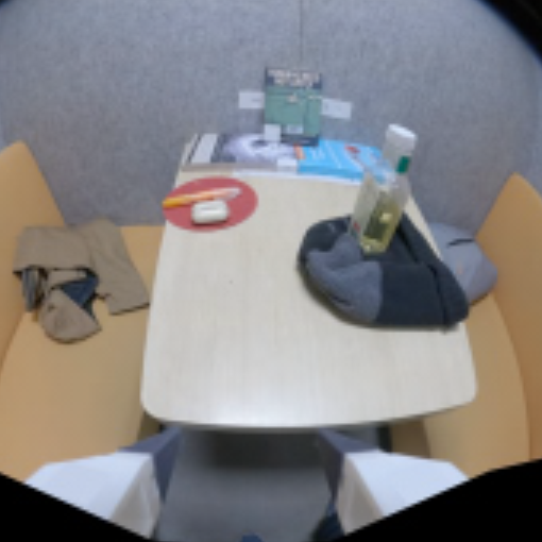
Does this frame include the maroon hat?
no
whether the soft black-and-grey hat at pixel <384, 275> is farther from the viewer than point <65, 298>
no
I want to know how far point <78, 253> is from the camera. Use cm.
64.4 cm
Is the pale oval table at pixel <269, 326> less than 46 cm away from where the picture was taken?
yes
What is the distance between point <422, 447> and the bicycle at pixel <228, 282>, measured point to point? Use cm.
I can't answer that: there isn't a bicycle in the photo.
Give the depth of point <345, 361> relative to the camera. Use cm.
31.4 cm
